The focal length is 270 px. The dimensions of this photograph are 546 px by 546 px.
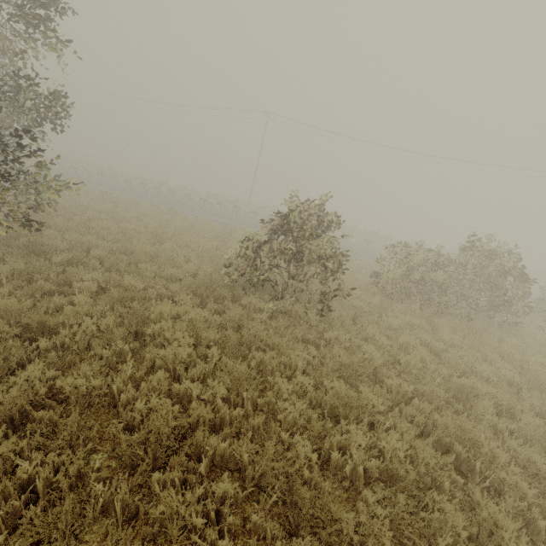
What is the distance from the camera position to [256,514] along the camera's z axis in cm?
309

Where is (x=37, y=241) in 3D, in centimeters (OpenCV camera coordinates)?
(-678, -90, 785)

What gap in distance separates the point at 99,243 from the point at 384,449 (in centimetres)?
1093

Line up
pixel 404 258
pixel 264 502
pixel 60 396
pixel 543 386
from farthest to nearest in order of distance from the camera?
pixel 404 258, pixel 543 386, pixel 60 396, pixel 264 502

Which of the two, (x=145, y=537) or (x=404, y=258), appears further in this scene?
(x=404, y=258)

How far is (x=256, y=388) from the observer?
525cm

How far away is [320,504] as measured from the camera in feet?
11.2

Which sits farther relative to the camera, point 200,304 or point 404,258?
point 404,258

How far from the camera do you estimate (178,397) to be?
14.8 ft

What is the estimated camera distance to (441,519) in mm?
3342

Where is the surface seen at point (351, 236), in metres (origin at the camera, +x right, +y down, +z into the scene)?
(7.85, -3.60, 27.14)

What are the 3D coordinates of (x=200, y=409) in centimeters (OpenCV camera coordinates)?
(-105, 199, 399)

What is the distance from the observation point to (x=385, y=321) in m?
9.03

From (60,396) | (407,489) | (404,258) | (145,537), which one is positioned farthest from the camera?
(404,258)

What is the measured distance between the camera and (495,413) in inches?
229

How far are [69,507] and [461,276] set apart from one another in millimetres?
12905

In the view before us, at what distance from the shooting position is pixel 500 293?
11.1 metres

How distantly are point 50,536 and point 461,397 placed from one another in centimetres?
744

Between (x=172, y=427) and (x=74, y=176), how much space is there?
112 ft

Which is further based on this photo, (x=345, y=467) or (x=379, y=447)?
(x=379, y=447)

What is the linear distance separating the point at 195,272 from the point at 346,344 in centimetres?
624

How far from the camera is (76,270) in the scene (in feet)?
24.4

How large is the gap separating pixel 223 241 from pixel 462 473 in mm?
14121
